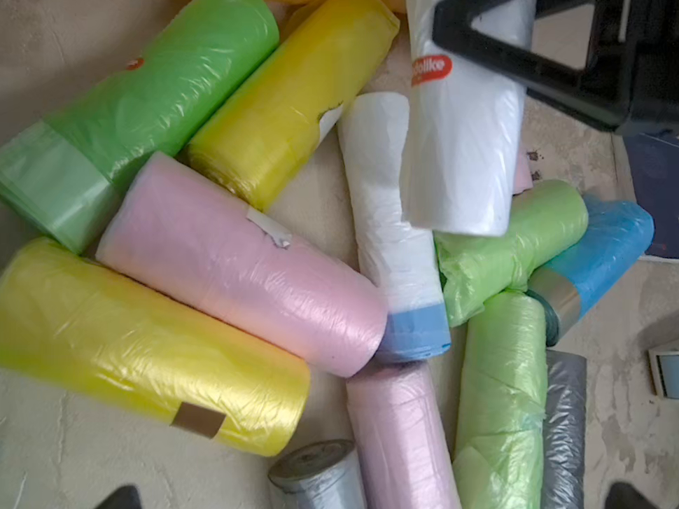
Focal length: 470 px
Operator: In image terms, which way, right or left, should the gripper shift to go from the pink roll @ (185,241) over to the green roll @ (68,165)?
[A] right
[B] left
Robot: B
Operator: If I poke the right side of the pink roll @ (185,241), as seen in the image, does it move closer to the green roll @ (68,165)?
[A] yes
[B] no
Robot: A
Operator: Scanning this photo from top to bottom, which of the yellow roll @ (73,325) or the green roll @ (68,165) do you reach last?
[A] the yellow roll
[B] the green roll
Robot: A
